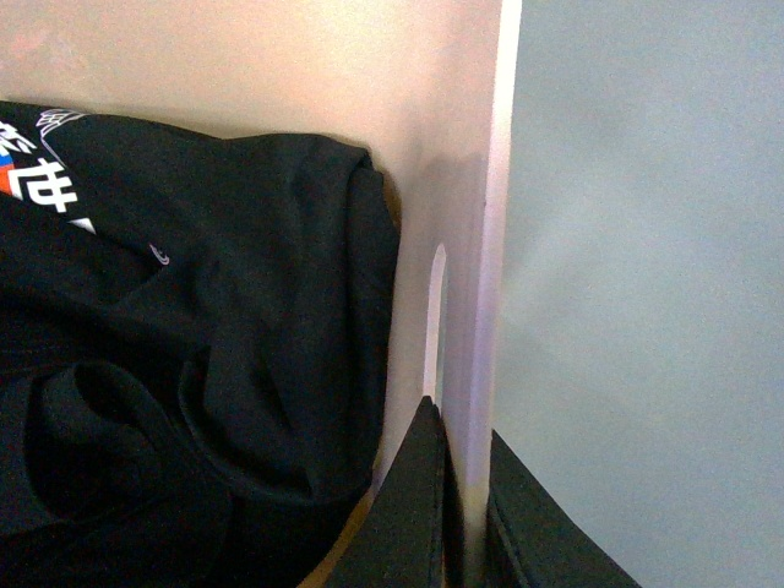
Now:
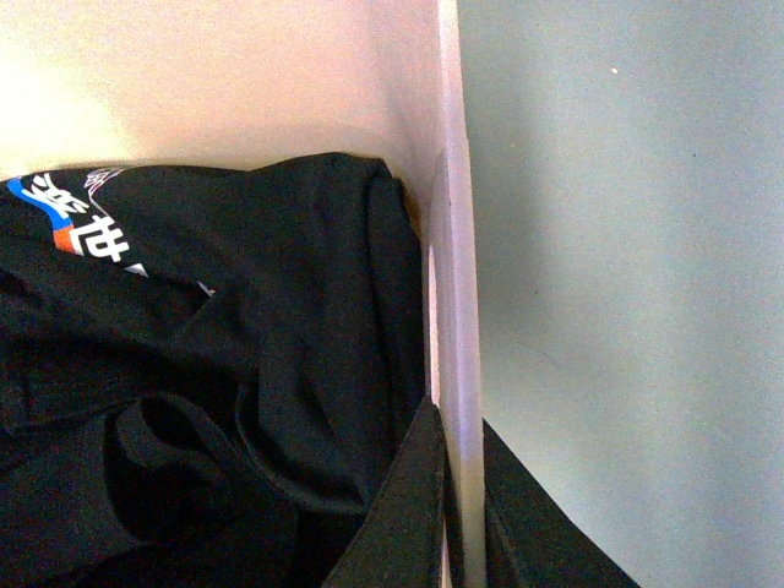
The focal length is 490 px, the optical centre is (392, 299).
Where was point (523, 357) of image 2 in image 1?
hidden
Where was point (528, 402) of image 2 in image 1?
hidden
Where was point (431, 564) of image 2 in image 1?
on the gripper
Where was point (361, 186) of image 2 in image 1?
moved
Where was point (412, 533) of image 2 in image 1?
on the gripper
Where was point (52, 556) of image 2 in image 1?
out of view
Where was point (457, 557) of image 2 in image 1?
on the gripper
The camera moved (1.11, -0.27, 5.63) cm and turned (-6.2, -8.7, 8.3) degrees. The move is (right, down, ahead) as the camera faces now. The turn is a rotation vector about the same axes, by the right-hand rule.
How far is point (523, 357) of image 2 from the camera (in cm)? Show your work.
In image 1: hidden, so can't triangulate
Depth by eye ≈ 27.9 cm
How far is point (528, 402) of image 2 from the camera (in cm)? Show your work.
In image 1: hidden, so can't triangulate
Depth by eye ≈ 27.8 cm
